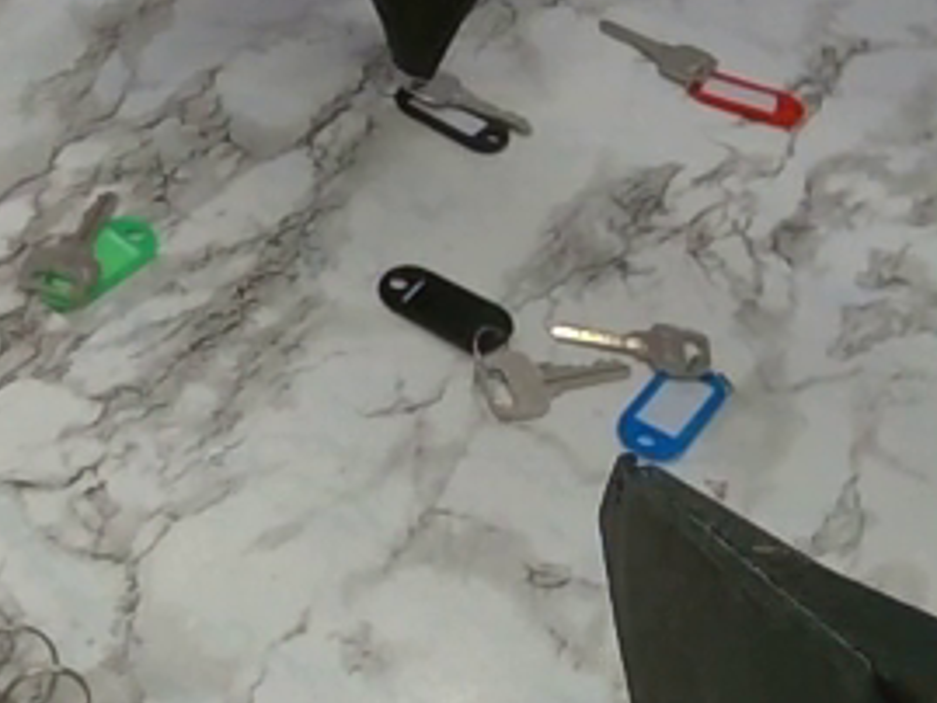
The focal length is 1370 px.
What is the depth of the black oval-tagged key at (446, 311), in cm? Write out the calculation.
Real size ≈ 4.6 cm
Edge pixels: (385, 279), (505, 343)
Size in the image = √((505 − 385)² + (343 − 279)²) = 136 px
Distance = focal length × real size / size in the image = 1370 × 4.6 / 136 = 46.3 cm
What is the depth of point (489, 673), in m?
0.371
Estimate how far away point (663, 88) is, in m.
0.557
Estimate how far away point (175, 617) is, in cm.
37.0
